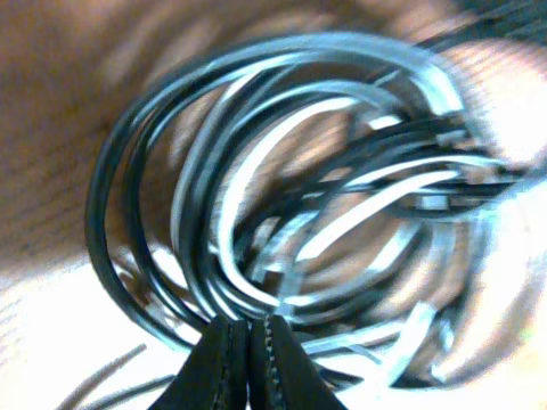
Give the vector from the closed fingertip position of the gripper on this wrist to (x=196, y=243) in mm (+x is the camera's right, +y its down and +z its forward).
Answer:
(-15, -23, 13)

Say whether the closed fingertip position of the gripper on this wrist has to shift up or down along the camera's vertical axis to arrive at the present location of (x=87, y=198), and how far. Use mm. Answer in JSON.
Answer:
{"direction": "up", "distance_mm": 35}

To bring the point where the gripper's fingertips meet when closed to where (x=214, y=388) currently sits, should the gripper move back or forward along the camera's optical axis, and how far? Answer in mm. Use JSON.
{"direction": "back", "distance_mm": 35}

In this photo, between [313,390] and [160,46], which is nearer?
[313,390]

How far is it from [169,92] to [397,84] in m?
0.074

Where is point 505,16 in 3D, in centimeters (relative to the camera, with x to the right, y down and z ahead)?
(8.0, -6.5, 13.2)

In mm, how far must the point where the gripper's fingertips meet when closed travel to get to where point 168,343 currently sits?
33

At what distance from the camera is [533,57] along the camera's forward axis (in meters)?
0.147

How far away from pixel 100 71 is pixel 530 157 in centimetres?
17.3

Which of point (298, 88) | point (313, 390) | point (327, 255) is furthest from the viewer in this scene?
point (327, 255)

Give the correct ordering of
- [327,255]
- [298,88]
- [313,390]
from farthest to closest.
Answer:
[327,255]
[298,88]
[313,390]

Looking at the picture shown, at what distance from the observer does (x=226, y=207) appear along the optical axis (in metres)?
0.109

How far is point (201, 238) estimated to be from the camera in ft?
0.353

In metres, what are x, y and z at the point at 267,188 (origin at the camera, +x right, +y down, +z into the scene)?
(-0.002, -0.005, 0.113)

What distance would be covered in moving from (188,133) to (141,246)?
1.32 inches

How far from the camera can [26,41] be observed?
0.241 feet

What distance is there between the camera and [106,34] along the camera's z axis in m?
0.080

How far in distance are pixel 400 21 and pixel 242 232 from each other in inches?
3.13

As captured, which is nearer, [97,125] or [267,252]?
[97,125]

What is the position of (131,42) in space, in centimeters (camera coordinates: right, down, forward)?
(-3.3, -3.7, 8.2)

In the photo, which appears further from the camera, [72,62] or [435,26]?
[435,26]

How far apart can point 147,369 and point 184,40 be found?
97mm

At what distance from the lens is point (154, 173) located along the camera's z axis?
0.096m

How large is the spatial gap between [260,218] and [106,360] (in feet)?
0.205

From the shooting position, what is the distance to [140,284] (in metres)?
0.104

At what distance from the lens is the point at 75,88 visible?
0.080m

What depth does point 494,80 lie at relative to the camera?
0.459ft
